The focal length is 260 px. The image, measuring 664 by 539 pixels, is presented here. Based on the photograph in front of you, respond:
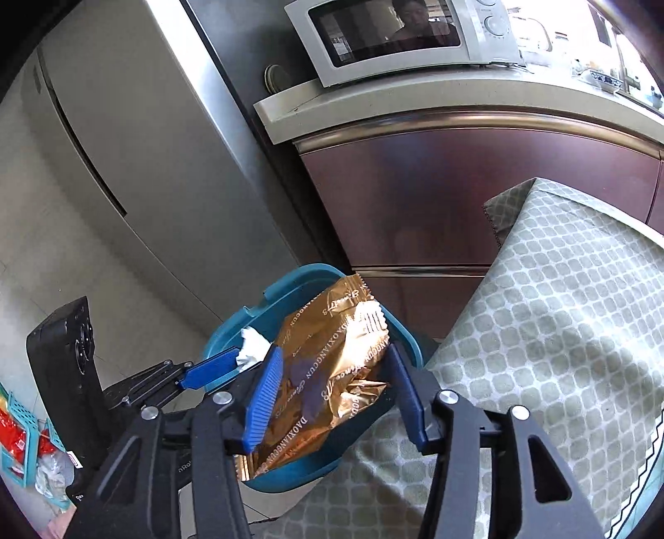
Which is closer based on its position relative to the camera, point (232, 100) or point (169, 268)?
point (232, 100)

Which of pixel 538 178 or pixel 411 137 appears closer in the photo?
pixel 538 178

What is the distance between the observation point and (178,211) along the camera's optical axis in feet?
1.518

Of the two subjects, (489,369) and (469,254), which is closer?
(489,369)

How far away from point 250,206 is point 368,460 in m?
0.422

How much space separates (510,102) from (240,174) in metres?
0.431

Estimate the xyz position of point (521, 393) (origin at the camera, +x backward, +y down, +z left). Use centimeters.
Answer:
(-9.2, 5.2, -9.2)

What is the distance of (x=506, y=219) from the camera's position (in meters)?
0.210

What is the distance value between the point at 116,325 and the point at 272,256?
88.1cm

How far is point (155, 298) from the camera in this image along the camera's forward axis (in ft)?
3.184

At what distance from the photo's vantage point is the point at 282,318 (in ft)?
1.040

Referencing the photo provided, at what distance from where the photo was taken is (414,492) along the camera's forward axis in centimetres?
8.2

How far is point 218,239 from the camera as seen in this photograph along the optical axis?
1.662 feet

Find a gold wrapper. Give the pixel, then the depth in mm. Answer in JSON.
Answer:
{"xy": [328, 365], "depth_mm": 115}

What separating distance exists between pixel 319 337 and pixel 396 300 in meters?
0.532

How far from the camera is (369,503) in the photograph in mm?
84

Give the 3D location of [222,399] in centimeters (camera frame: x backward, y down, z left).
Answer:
(-7.4, 3.8, 3.7)

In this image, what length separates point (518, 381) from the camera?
9.6cm
